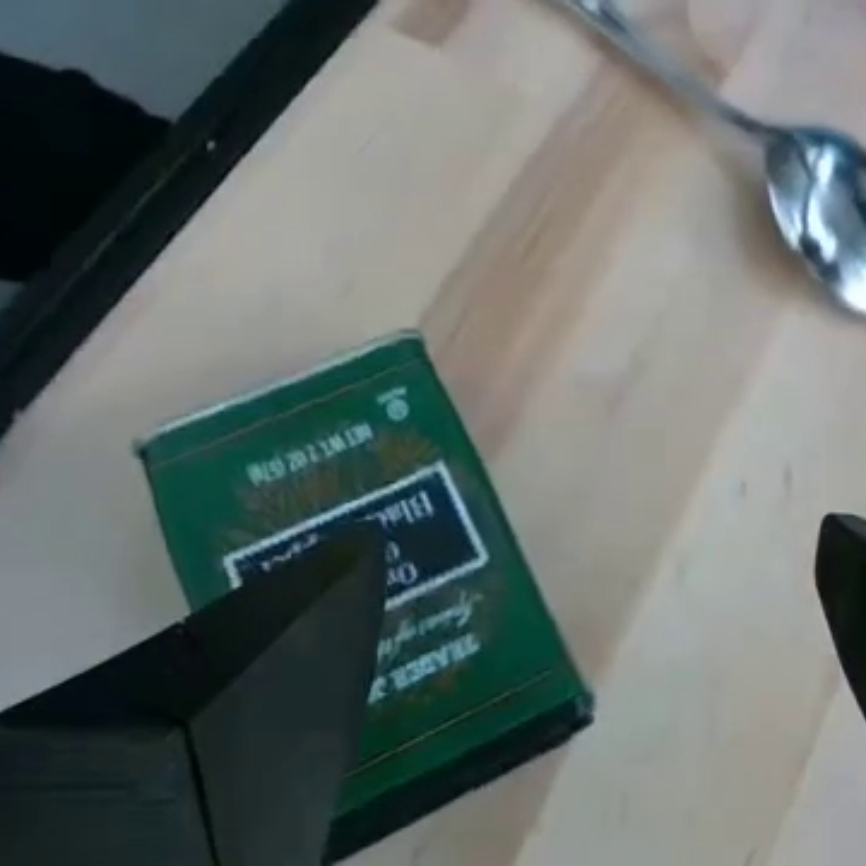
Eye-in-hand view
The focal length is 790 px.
Measure the sideways offset of the green rectangular tin at pixel column 340, row 446 from the jaws. Roughly is fine. -> 2 inches to the left.
